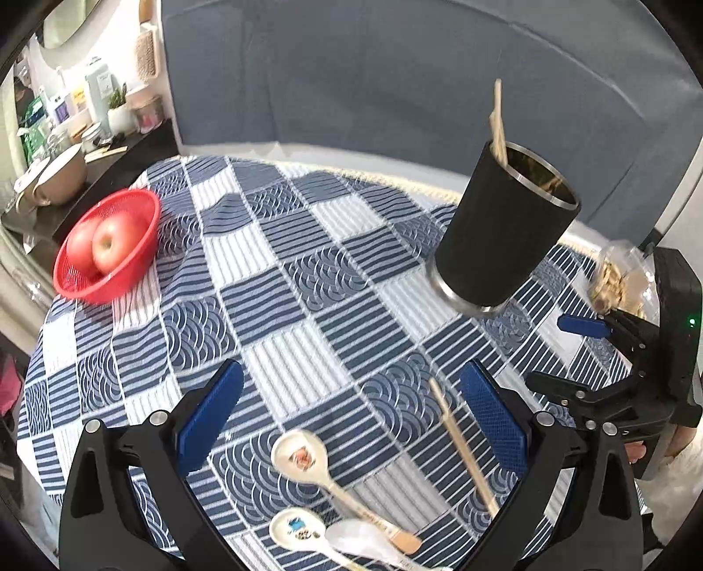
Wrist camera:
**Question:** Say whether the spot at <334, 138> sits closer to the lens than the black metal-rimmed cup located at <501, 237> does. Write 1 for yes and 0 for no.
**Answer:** 0

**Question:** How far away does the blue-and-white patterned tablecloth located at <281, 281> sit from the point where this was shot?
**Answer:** 10.9 inches

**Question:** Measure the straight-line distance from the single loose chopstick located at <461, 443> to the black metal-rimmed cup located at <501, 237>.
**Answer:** 7.3 inches

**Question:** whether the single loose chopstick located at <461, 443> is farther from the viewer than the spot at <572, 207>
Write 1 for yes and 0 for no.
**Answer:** 1

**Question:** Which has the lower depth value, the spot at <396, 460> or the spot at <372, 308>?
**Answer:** The spot at <396, 460>

